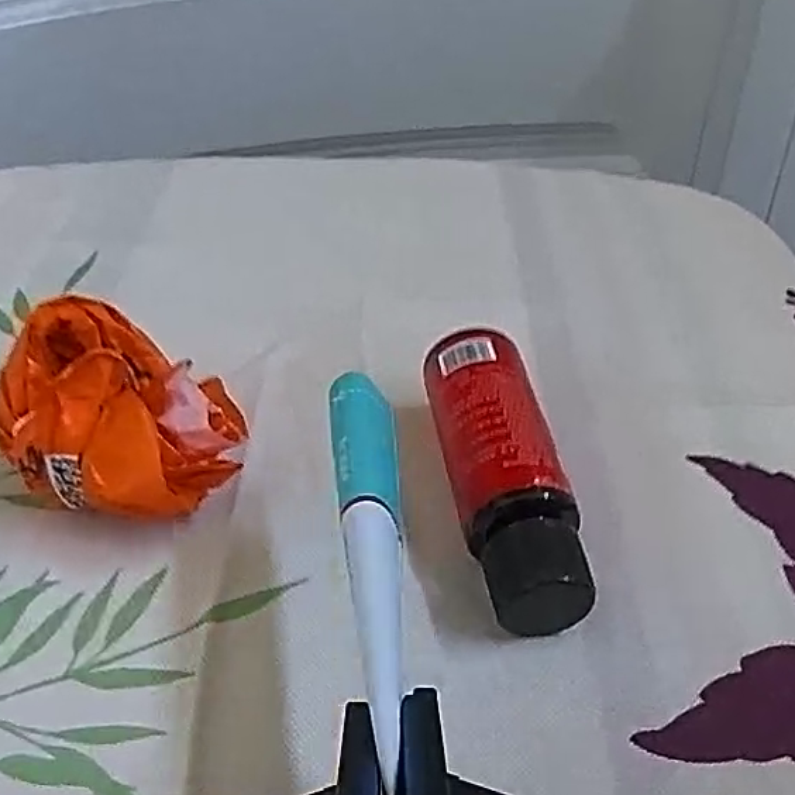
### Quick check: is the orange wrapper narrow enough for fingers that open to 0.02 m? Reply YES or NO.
NO

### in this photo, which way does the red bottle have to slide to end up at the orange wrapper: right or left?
left

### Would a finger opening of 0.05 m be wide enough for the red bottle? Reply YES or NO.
YES

